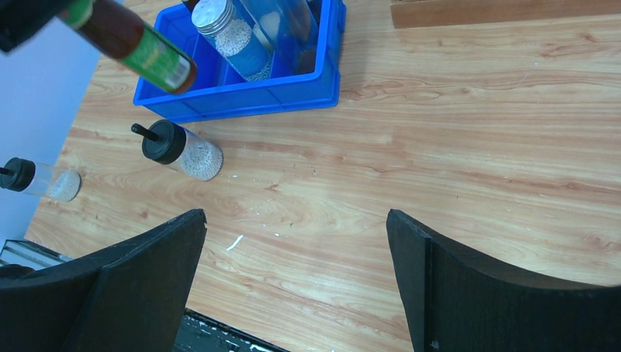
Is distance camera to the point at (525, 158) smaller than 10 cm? No
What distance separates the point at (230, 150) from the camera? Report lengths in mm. 528 mm
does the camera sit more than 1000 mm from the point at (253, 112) No
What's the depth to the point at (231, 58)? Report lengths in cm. 45.5 cm
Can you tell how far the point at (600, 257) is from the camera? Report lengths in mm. 304 mm
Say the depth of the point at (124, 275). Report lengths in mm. 84 mm
